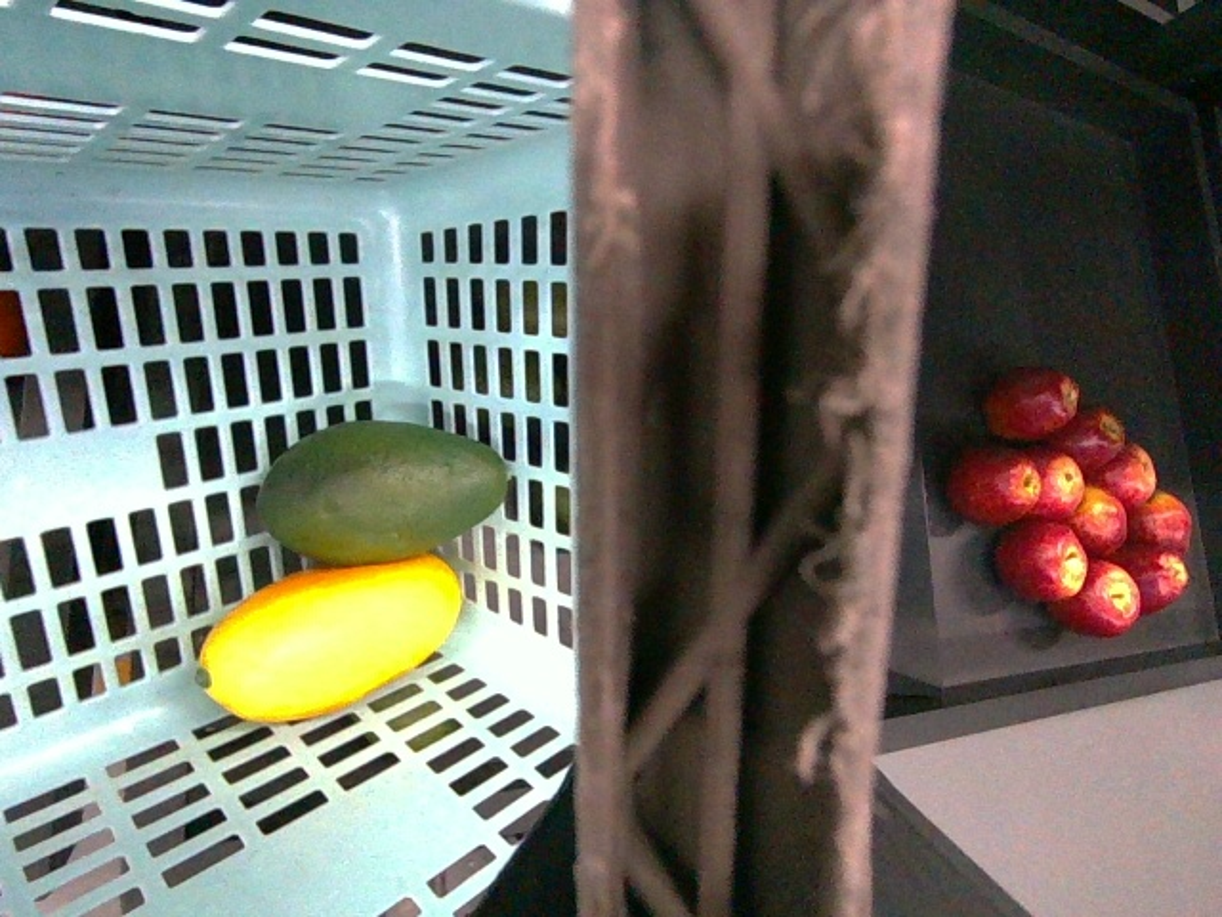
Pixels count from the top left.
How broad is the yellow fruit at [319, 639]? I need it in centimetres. Approx. 5.3 centimetres.
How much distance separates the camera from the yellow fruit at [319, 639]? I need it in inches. Approx. 11.0 inches.
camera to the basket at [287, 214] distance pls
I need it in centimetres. Approx. 29.7 centimetres.
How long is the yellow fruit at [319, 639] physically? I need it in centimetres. Approx. 9.7 centimetres.
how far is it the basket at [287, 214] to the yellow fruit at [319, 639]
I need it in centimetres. Approx. 16.4 centimetres.
